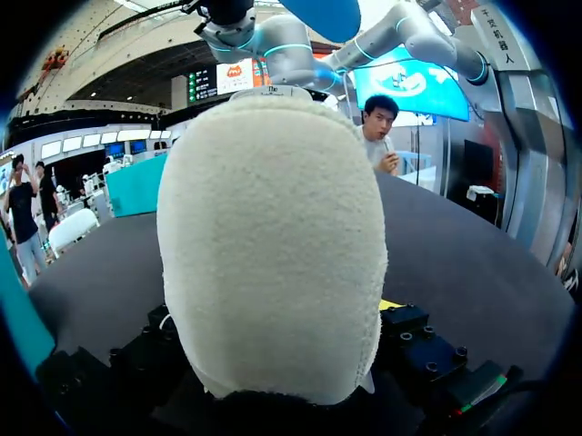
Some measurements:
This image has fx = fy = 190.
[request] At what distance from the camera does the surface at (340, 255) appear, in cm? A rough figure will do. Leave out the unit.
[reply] 4
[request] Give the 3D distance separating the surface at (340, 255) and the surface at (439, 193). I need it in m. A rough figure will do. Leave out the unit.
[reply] 2.04
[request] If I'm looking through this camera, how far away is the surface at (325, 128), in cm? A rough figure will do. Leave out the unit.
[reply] 4
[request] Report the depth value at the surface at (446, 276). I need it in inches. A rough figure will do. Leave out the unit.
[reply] 6
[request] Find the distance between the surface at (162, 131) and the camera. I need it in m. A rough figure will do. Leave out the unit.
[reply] 5.24
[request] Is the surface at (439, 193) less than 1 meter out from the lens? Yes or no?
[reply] No.
